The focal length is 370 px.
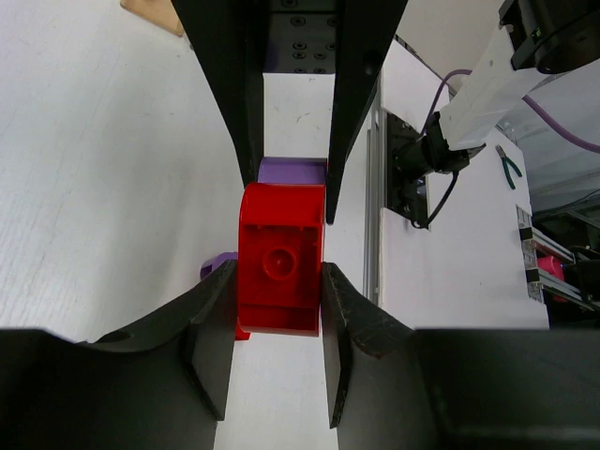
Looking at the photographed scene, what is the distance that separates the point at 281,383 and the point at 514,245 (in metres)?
0.718

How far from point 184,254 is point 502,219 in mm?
775

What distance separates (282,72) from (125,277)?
0.252 meters

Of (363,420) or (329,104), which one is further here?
(329,104)

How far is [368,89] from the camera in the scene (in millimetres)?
138

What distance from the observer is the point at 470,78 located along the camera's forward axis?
1.399ft

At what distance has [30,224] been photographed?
1.019ft

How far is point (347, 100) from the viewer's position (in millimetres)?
141

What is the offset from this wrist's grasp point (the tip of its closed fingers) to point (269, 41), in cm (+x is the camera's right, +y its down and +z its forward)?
(-0.5, -10.0, 1.3)

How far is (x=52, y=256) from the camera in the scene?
31.4cm

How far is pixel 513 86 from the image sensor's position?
0.378 meters

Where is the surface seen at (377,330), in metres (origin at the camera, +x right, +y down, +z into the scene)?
(0.018, 0.022, 0.078)

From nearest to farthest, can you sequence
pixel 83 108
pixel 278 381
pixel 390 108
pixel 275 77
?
pixel 83 108
pixel 278 381
pixel 275 77
pixel 390 108

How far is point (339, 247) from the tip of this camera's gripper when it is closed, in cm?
38.1

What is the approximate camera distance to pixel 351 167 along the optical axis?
583 mm

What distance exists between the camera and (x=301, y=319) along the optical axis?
144 mm

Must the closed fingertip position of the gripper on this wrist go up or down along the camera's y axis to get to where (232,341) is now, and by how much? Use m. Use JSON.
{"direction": "down", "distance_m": 0.023}

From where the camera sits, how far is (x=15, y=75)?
0.333 meters

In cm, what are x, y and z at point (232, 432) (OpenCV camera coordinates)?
(-6.0, 20.5, 36.7)

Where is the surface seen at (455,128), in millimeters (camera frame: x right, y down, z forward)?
(219, -135, 494)

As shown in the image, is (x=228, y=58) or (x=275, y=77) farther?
(x=275, y=77)

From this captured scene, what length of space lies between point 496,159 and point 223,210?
0.803 m

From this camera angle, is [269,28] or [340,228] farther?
[340,228]

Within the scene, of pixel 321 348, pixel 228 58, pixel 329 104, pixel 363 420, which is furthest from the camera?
pixel 329 104

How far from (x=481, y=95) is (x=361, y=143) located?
8.75 inches

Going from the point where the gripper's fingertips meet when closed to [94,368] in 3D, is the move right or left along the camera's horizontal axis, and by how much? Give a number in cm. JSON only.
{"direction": "left", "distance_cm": 1.9}

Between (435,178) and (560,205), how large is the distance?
2.494 metres
